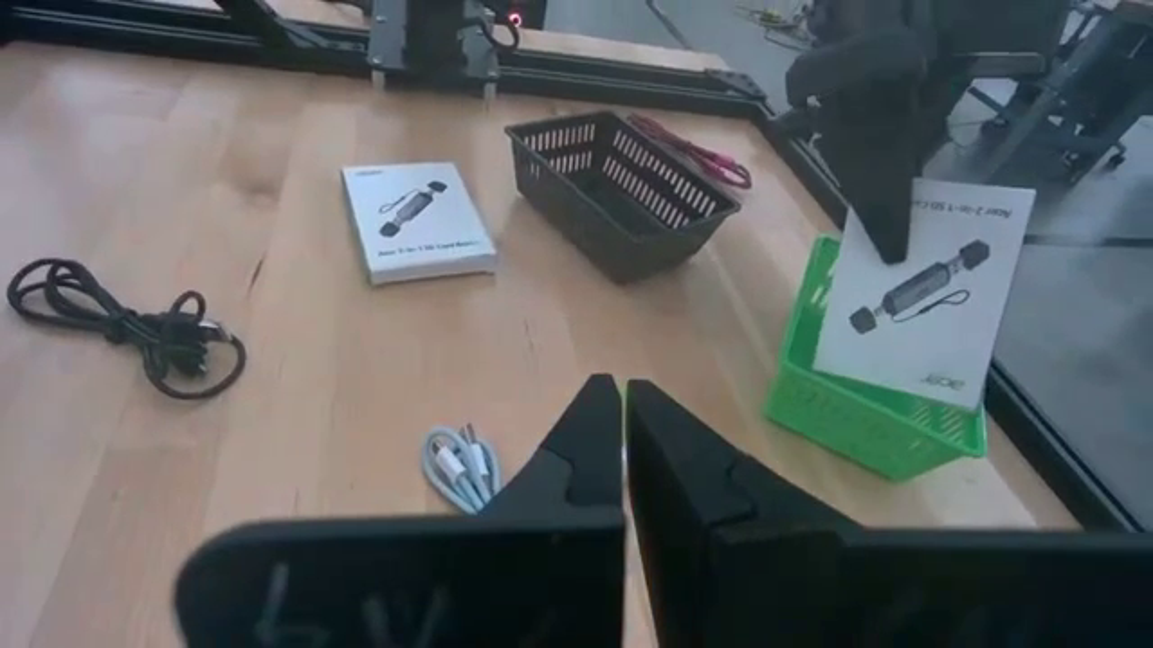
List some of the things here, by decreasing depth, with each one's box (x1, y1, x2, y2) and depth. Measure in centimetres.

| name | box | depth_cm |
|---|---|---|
| red cable | [627, 113, 753, 189] | 59.3 |
| black plastic basket | [506, 112, 740, 283] | 50.0 |
| green plastic basket | [764, 238, 987, 481] | 32.0 |
| black cable | [7, 259, 247, 400] | 29.9 |
| light blue cable | [422, 427, 501, 515] | 27.9 |

